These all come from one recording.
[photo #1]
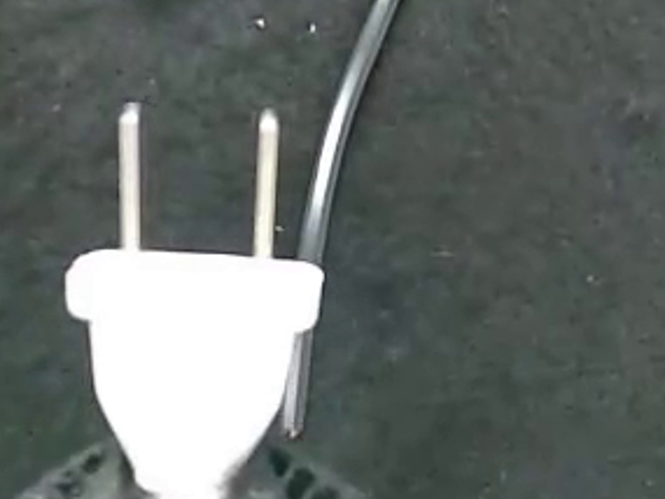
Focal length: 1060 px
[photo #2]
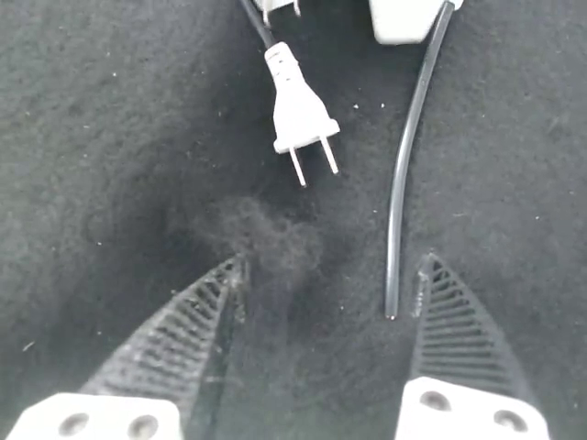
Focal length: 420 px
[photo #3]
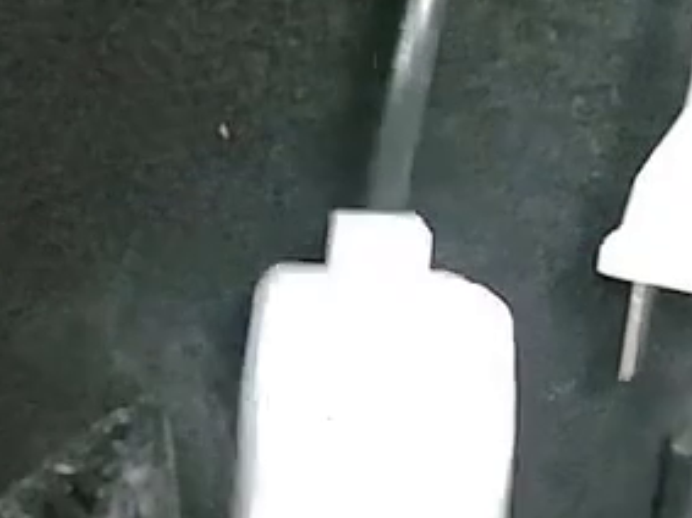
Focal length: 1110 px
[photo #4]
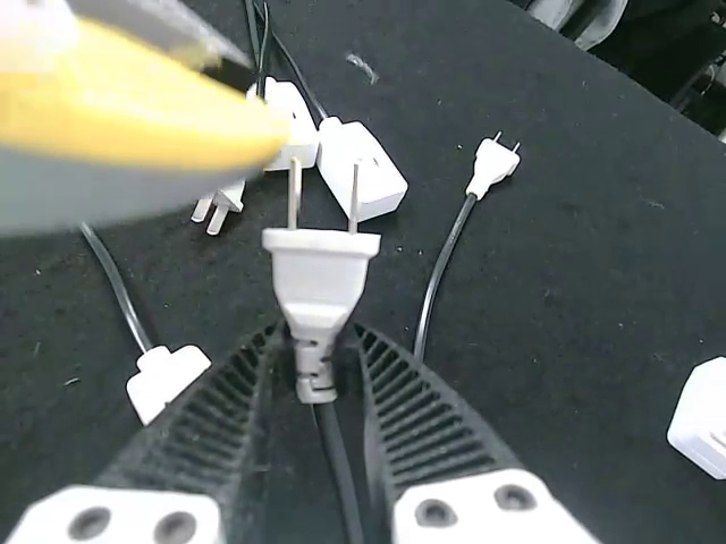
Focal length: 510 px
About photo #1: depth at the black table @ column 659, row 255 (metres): 0.22
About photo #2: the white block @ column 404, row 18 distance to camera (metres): 0.16
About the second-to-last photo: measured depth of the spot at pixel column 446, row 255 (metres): 0.15
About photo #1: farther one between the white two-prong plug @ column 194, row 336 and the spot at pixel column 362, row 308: spot at pixel column 362, row 308
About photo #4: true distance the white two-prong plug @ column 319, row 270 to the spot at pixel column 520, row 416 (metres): 0.15
